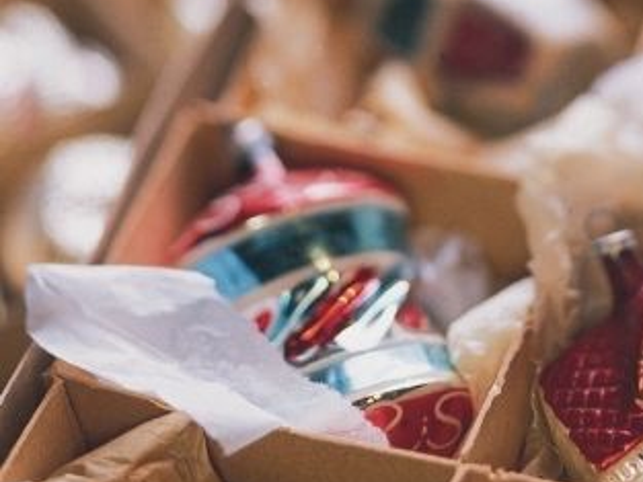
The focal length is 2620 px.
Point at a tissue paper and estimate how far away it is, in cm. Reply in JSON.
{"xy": [179, 351], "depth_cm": 48.1}
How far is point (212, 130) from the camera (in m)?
0.53
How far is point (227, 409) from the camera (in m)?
0.47
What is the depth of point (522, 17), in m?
0.58
